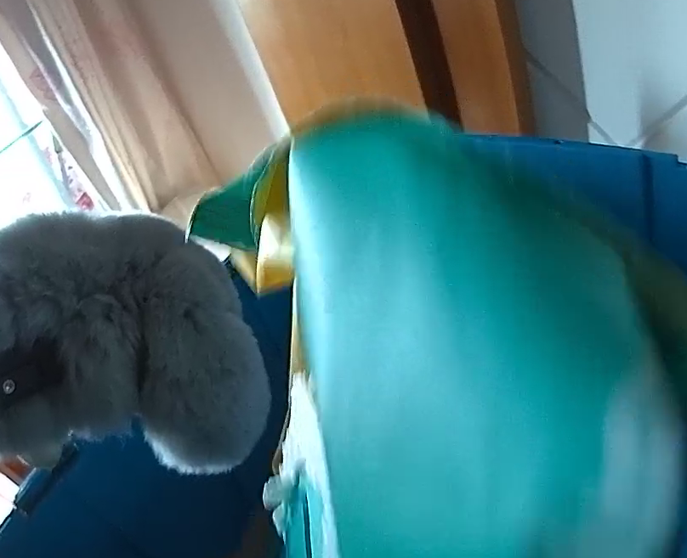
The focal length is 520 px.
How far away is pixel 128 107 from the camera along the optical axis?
1248mm

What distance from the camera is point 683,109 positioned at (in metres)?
0.560

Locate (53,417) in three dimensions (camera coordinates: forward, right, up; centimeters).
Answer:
(20.9, -13.4, -5.8)

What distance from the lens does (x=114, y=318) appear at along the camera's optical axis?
230 millimetres

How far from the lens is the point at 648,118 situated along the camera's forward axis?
601 millimetres

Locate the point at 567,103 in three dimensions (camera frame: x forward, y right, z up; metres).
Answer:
(0.664, 0.309, 0.260)

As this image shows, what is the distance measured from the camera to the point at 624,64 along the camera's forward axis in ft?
1.895

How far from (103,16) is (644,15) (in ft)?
3.866

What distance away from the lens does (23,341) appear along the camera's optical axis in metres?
0.205

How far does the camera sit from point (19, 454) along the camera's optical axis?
20.2 centimetres

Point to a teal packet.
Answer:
(475,476)

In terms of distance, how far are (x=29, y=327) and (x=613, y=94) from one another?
70.3 centimetres

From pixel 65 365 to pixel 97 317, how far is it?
0.089 ft

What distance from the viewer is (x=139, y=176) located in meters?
1.366

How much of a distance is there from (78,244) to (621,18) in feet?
2.131
